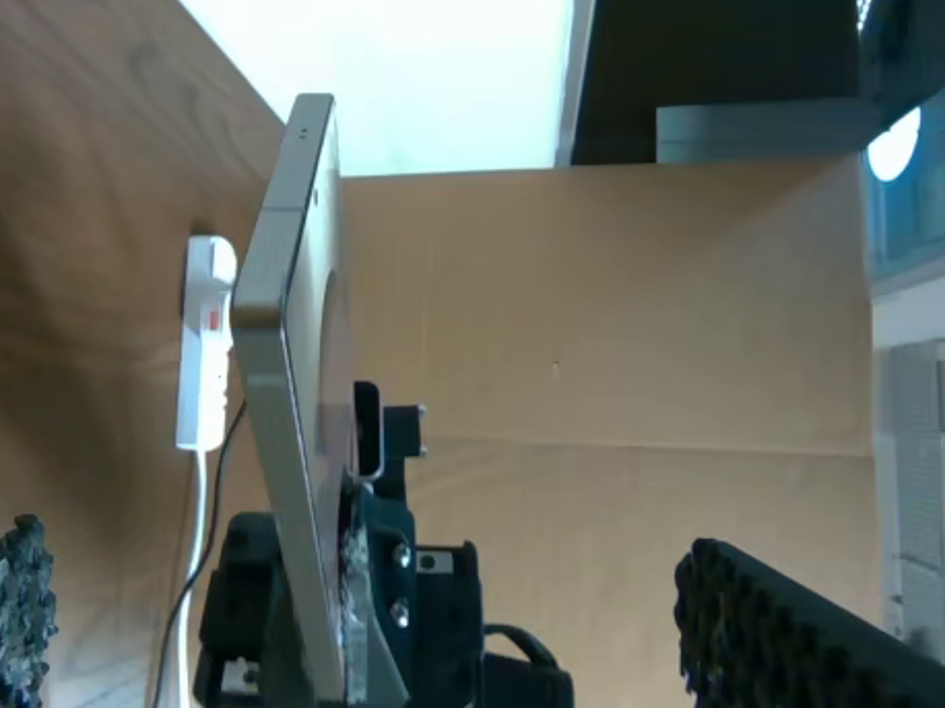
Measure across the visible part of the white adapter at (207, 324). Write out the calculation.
Actual size: about 20.8 cm
Edges: (200, 451), (213, 237)
Apparent size = sqrt((213 - 200)^2 + (451 - 237)^2) = 214 px
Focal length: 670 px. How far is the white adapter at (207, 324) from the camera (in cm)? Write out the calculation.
Distance = focal length * actual size / apparent size = 670 * 20.8 / 214 = 65.1 cm
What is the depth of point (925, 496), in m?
2.692
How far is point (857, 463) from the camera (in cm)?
85.9
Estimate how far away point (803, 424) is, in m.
0.880
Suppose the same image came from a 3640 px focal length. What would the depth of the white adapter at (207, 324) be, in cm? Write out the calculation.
Distance = focal length * actual size / apparent size = 3640 * 20.8 / 214 = 353.8 cm
